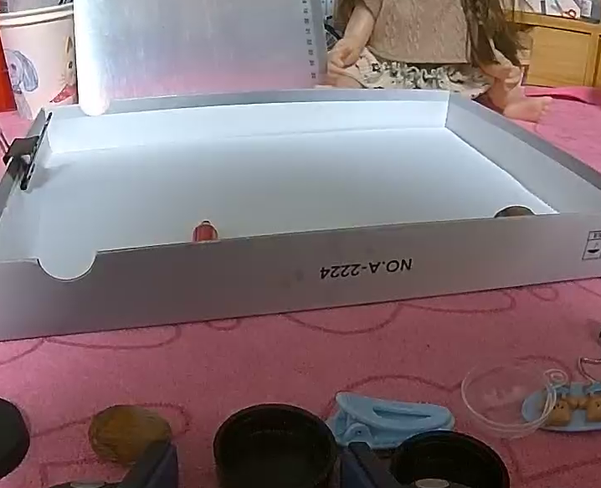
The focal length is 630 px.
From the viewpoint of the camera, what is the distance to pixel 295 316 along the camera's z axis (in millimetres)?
240

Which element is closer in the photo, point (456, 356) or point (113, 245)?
point (456, 356)

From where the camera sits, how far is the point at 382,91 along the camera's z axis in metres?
0.45

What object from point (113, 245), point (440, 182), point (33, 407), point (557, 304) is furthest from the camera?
point (440, 182)

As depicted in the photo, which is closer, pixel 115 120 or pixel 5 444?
pixel 5 444

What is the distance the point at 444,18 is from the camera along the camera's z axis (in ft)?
1.79

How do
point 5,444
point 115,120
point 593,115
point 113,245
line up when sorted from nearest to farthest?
point 5,444 → point 113,245 → point 115,120 → point 593,115

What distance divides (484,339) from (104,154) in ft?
0.90

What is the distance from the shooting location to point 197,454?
174 millimetres

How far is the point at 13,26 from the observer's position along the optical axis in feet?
1.52

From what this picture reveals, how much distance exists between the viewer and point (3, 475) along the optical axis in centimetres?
15.7

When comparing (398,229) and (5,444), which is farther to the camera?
(398,229)

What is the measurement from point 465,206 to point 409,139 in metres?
0.11

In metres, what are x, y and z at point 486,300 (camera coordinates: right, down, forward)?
(0.079, 0.023, 0.258)

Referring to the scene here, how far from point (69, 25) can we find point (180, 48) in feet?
0.32

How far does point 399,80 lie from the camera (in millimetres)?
573

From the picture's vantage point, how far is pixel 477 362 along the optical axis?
22.0 centimetres

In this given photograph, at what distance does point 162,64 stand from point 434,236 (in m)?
0.36

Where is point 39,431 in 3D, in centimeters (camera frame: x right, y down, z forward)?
(-8.1, 5.8, 17.7)

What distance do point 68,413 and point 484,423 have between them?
13.4 centimetres

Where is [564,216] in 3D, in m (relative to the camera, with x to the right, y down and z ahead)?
(0.114, -0.014, 0.254)

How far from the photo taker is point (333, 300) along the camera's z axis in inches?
9.59

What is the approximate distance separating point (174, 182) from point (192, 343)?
0.15 m
